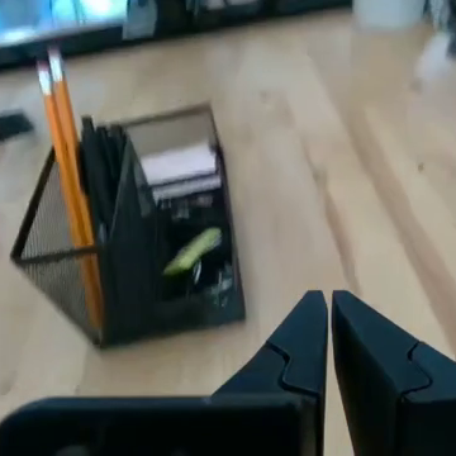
What's the along-axis gap between the gripper tips and the organizer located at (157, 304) in inches? Number only. 5.3
In the wrist camera image, what side-to-side and up-down translation aligns the tool tip with the organizer in inches? Number only. Positive means right and down. (-3.6, 3.0)
